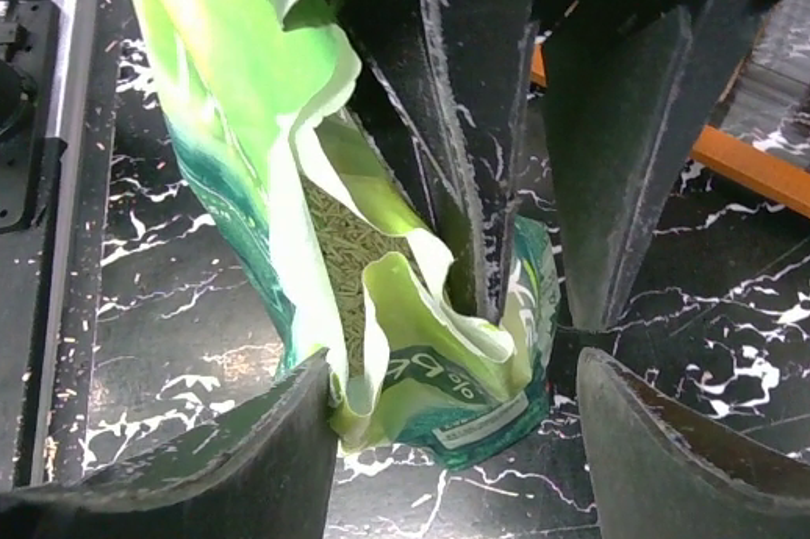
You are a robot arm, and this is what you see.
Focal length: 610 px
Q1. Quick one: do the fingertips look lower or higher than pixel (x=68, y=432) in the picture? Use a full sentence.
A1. In the picture, the fingertips appear higher than pixel (x=68, y=432).

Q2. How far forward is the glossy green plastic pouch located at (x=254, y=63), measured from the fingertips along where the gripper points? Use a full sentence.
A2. Ignoring sideways offset, the glossy green plastic pouch located at (x=254, y=63) is ahead of the fingertips along the approach axis by 5.8 cm.

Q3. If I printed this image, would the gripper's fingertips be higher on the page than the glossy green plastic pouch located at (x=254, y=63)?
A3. No.

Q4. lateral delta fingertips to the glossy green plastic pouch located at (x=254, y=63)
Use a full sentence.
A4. Relative to the jaws, the side-to-side position of the glossy green plastic pouch located at (x=254, y=63) is 5.1 cm left.

